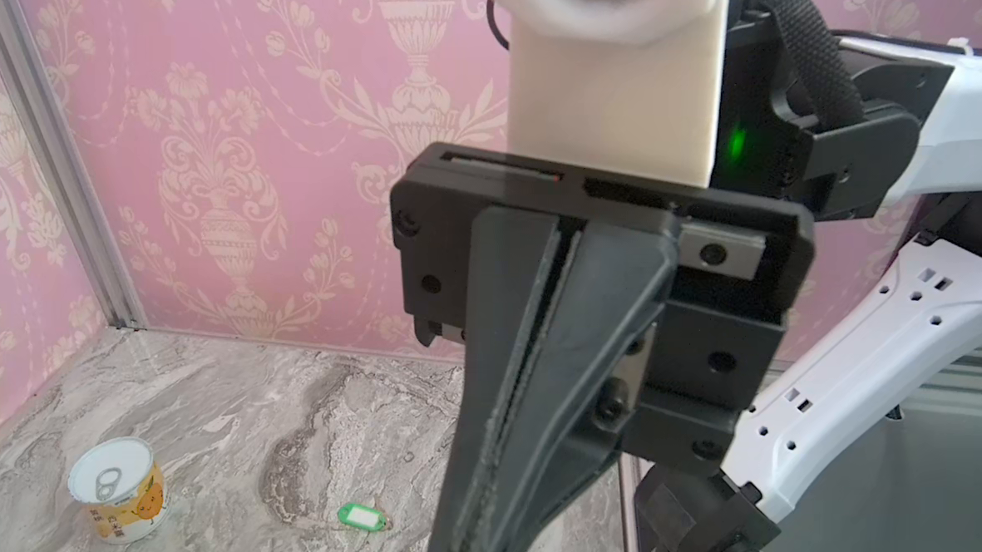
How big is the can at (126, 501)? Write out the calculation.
Actual size ≈ 9.4 cm
Opposite edges: (98, 445), (144, 535)
Apparent size = √((144 − 98)² + (535 − 445)²) = 101 px
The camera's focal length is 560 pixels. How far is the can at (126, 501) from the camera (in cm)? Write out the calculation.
Distance from the camera = focal length × actual size ÷ apparent size = 560 × 9.4 ÷ 101 = 52.1 cm
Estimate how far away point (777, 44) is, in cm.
18.8
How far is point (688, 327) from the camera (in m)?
0.14
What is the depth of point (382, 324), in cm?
79.8
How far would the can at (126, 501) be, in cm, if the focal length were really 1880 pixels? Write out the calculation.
Distance from the camera = focal length × actual size ÷ apparent size = 1880 × 9.4 ÷ 101 = 175.0 cm
